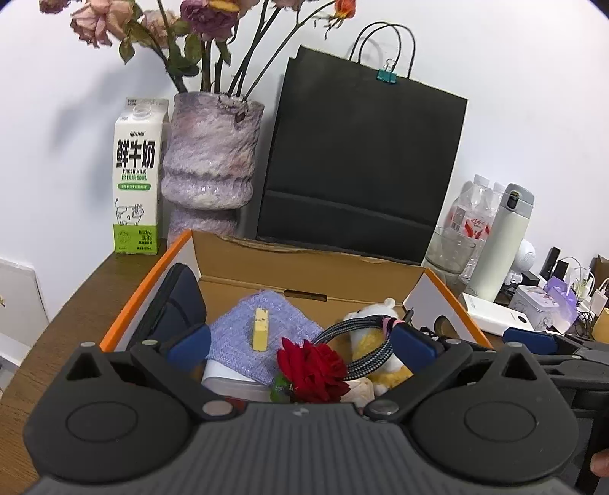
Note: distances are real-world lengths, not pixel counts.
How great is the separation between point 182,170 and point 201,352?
0.268 meters

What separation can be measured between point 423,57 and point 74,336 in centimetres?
65.2

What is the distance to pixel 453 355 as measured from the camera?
0.268 ft

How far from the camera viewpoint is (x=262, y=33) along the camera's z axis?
0.811 feet

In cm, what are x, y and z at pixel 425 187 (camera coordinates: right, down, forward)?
(17.4, -9.4, 36.9)

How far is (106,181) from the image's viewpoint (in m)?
0.425

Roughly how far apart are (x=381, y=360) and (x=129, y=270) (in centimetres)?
34.2

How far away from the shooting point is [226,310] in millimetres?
324

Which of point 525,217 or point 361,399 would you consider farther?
point 525,217

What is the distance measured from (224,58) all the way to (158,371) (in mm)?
317

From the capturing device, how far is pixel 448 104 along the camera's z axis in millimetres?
320

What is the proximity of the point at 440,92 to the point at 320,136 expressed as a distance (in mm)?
189

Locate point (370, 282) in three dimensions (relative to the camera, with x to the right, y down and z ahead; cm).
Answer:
(9.3, 3.9, 38.3)

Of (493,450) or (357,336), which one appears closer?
(493,450)

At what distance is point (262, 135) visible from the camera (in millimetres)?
414

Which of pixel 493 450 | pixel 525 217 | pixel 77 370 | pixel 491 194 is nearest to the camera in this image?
pixel 493 450

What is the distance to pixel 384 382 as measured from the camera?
22.3 cm

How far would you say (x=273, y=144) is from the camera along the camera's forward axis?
34.0cm

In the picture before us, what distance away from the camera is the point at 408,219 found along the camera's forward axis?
0.388 metres

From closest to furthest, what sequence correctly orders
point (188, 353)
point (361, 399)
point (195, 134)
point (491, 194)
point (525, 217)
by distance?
1. point (188, 353)
2. point (361, 399)
3. point (195, 134)
4. point (525, 217)
5. point (491, 194)

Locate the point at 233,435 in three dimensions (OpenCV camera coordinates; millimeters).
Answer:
(-14, 37, 49)

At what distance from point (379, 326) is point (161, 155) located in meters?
0.351

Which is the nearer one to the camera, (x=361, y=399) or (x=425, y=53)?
(x=361, y=399)
